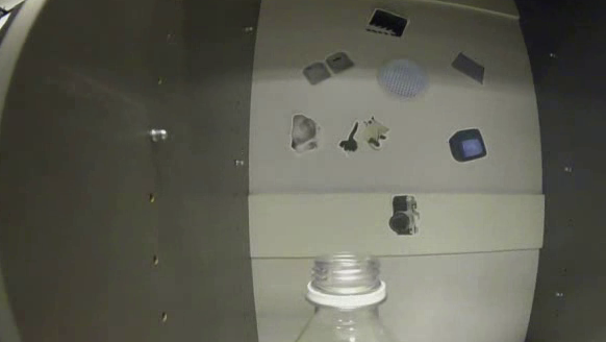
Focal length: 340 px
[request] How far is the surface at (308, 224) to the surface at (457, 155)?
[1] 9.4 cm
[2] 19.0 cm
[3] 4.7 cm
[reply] 2
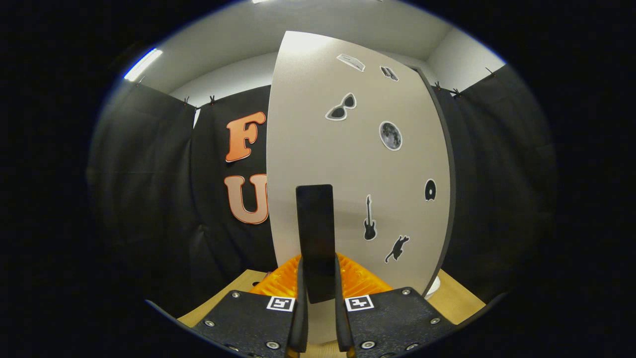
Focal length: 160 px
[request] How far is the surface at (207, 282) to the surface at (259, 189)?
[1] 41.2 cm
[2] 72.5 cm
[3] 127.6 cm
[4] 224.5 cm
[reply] 2
